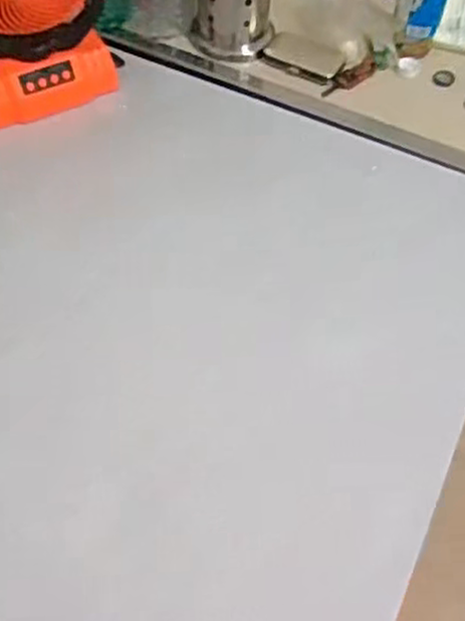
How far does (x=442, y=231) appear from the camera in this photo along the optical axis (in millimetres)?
804

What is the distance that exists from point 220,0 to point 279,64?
0.380 ft

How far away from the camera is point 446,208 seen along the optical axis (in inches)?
32.33

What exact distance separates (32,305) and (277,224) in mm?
323

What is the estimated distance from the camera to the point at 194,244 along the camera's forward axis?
85.2 centimetres

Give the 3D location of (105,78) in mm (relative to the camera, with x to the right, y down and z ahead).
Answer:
(-168, -300, 921)

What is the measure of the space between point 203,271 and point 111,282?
0.366 ft

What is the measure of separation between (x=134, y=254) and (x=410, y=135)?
1.364 ft

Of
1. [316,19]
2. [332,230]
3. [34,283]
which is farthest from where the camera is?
[316,19]

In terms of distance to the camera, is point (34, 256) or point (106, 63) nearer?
point (34, 256)

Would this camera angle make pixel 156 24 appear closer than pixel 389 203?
No

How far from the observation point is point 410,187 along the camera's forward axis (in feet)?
2.831

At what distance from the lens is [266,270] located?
2.719ft

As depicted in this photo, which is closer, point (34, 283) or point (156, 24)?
point (34, 283)

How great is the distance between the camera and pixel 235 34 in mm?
989

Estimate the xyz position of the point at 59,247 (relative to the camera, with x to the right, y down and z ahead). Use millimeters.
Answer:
(-209, -73, 818)

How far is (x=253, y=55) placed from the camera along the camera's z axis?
1.009 meters

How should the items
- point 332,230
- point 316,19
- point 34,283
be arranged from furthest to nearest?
1. point 316,19
2. point 332,230
3. point 34,283

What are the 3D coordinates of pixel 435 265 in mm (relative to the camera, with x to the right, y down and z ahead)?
(233, -48, 784)

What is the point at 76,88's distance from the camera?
2.967 ft

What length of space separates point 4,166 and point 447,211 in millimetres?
558

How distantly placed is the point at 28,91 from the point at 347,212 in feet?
1.410

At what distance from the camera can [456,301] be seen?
2.471 ft
